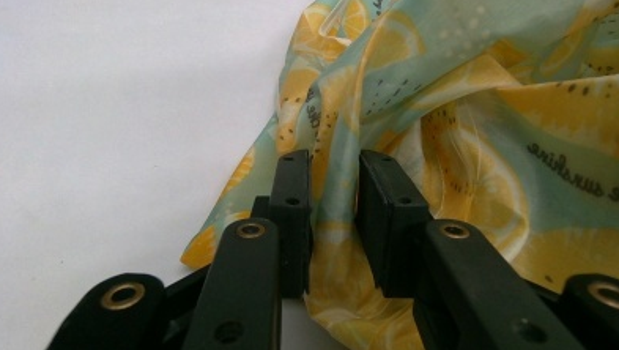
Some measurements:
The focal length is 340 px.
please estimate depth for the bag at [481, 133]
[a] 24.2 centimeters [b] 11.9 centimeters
b
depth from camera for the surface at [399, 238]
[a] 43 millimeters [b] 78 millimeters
b
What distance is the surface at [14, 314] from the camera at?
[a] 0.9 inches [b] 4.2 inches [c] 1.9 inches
b
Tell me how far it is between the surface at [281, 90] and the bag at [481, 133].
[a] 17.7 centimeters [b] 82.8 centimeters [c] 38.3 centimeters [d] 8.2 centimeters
d
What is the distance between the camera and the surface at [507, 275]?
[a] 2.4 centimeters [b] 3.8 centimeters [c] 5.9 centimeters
c
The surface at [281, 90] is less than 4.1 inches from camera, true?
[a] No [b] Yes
a
